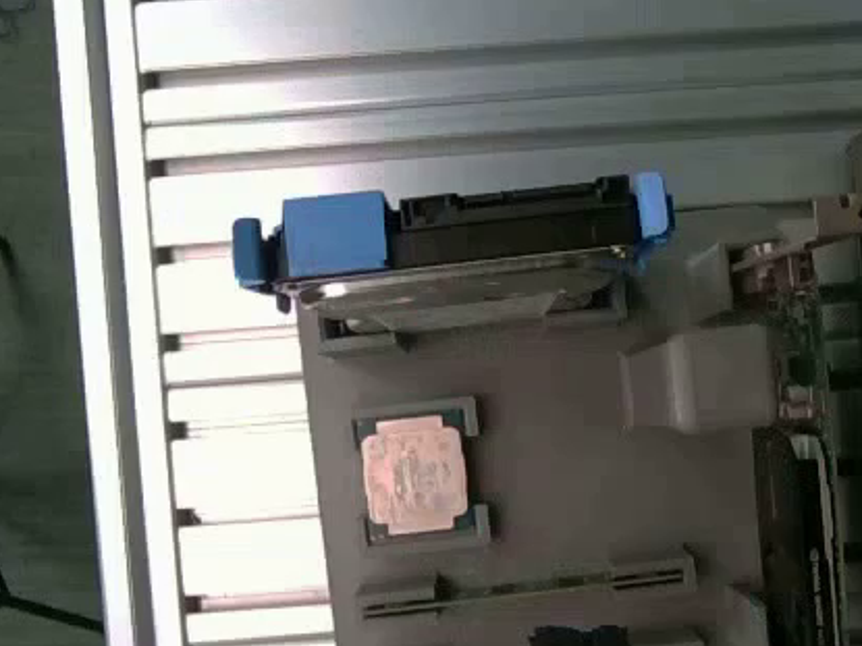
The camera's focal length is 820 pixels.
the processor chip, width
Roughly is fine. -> 43 mm
